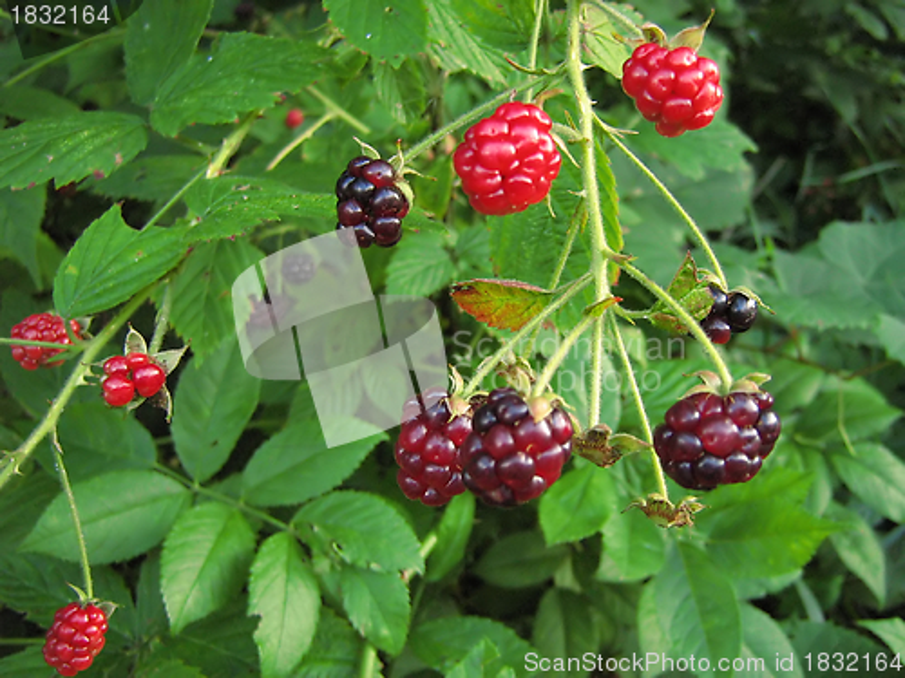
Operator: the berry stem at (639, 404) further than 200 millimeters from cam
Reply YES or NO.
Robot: NO.
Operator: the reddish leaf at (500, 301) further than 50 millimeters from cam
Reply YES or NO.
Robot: YES.
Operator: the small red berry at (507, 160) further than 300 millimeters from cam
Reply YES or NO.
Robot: NO.
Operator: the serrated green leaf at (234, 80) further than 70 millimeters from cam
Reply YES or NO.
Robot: YES.
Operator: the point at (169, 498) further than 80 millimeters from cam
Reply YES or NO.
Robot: YES.
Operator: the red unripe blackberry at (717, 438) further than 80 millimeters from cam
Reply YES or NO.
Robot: YES.
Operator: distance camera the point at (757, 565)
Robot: Roughly 189 millimeters.
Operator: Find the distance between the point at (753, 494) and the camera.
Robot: Roughly 199 millimeters.
